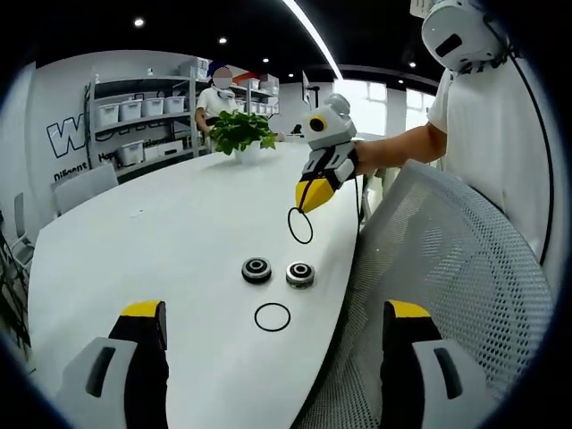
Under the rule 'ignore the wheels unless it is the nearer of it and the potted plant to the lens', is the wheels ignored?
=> no
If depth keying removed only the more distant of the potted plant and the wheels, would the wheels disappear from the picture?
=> no
